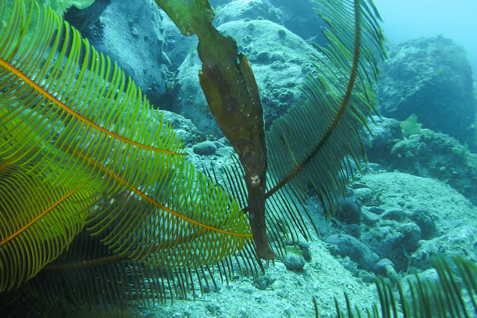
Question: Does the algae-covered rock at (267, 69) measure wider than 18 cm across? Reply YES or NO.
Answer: YES

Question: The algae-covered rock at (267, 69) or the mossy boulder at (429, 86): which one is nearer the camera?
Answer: Of the algae-covered rock at (267, 69) and the mossy boulder at (429, 86), nearest the camera position is the algae-covered rock.

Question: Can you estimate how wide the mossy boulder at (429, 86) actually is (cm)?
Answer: The mossy boulder at (429, 86) is approximately 44.9 cm in width.

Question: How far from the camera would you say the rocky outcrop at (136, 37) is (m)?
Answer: Relative to the camera, the rocky outcrop at (136, 37) sits at a depth of 1.050 m.

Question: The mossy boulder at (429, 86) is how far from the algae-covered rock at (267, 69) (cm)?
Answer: The segment joining the algae-covered rock at (267, 69) and the mossy boulder at (429, 86) has a length of 115.5 cm.

